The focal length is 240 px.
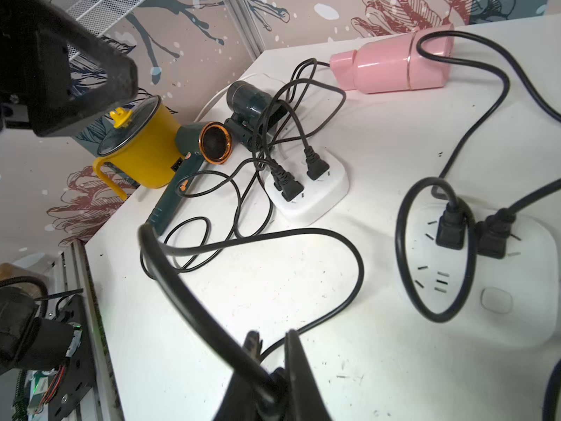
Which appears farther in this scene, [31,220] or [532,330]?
[31,220]

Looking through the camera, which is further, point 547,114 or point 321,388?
point 547,114

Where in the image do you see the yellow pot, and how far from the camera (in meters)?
(144, 156), 0.466 meters

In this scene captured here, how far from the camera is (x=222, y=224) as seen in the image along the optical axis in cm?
38.4

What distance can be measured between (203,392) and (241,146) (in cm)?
37.7

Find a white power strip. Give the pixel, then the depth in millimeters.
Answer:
(309, 186), 302 millimeters

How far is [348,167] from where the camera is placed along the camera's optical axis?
33.1 cm

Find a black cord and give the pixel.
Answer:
(188, 302)

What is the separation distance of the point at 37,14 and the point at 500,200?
0.359 metres

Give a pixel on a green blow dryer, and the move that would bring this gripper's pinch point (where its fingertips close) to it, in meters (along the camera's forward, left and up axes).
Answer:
(188, 141), offset (0.363, 0.178, 0.177)

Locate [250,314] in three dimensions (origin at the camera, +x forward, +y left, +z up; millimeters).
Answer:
(279, 35, -114)

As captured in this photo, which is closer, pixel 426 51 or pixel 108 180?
pixel 426 51

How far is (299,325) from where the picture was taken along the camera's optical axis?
24.9 centimetres

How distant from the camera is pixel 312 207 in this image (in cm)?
28.8

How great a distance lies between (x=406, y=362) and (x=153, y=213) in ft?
1.391

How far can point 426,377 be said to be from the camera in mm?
190

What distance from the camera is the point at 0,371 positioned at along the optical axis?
0.290 meters

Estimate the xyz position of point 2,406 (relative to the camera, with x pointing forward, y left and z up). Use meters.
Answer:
(0.360, 0.439, -0.289)

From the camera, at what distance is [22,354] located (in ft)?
1.016

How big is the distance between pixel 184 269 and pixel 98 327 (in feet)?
0.633

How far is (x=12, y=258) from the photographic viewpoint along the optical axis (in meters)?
0.527
